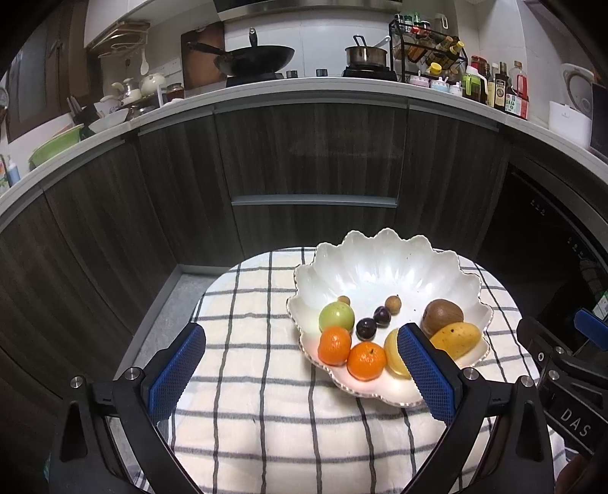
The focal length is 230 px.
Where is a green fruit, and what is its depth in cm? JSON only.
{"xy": [336, 312], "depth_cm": 28.6}
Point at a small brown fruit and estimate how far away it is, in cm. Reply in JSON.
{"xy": [393, 302], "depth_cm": 31.9}
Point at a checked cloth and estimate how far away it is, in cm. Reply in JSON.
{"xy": [258, 421], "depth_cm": 22.6}
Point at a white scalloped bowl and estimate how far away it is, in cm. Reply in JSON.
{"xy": [366, 269], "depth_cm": 38.6}
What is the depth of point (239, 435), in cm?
21.0
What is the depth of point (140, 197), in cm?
75.9
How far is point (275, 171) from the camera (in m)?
0.72
